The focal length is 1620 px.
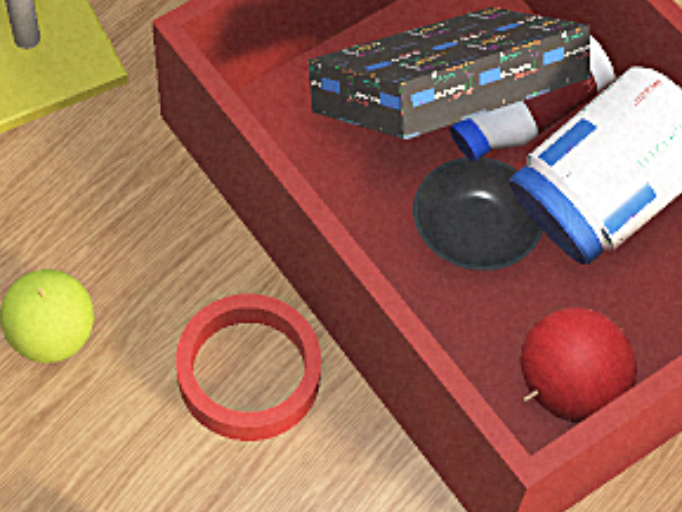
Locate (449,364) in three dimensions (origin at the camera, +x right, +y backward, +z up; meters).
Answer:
(0.064, -0.978, -0.064)

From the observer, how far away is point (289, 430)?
108.2cm

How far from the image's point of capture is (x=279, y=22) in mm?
1167

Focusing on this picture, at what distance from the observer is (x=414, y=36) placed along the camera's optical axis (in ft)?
3.67

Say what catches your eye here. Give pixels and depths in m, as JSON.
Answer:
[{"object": "jar", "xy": [617, 163], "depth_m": 1.056}, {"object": "bowl", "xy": [473, 215], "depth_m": 1.158}]

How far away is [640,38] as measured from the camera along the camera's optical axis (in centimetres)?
114.5

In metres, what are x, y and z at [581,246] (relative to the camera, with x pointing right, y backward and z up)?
(0.154, -1.065, 0.007)

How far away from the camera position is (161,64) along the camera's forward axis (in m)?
1.12

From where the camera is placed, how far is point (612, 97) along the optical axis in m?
1.08

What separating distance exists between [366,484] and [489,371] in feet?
0.38

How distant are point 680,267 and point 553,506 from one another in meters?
0.22

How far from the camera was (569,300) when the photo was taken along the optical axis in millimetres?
1134

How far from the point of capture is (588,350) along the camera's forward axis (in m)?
1.03
